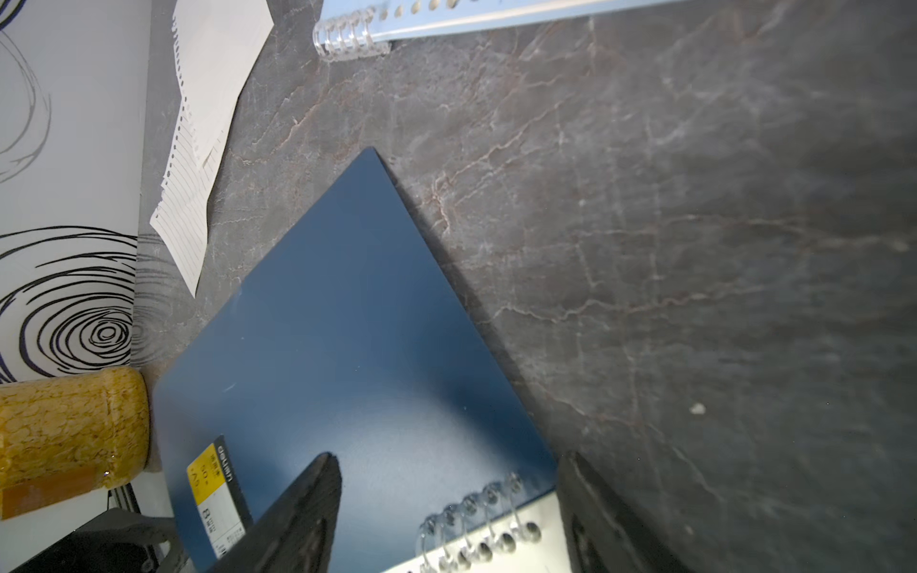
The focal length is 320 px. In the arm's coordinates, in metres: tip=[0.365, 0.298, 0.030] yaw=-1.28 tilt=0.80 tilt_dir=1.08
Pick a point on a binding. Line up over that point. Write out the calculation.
Binding: at (475, 516)
Where the gripper would land: (481, 447)
Error right in the picture ≈ -0.001 m
Error up in the picture ≈ -0.022 m
Picture right, in the arm's axes = (cos(yaw), sin(yaw)) = (cos(-1.28), sin(-1.28)) = (0.287, -0.958)
Picture up, in the arm's axes = (-sin(yaw), cos(yaw)) = (0.958, 0.287)
Move = error right × picture right + error up × picture up = -0.001 × (0.287, -0.958) + (-0.022) × (0.958, 0.287) = (-0.021, -0.005) m
New position = tip + move = (0.365, 0.298) + (-0.021, -0.005) = (0.344, 0.293) m
Distance to move = √((-0.021)² + (-0.005)²) = 0.022 m
Lined up already (within 0.02 m)? 0.022 ≥ 0.02, so no
